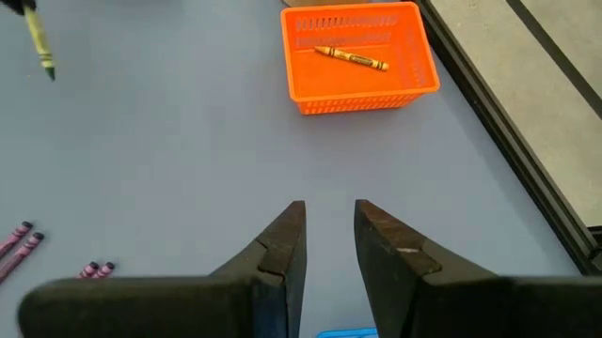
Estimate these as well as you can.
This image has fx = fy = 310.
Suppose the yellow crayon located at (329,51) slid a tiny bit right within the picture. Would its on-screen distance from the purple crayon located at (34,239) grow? yes
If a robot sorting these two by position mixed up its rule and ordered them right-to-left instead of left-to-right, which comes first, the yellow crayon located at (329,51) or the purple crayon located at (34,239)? the yellow crayon
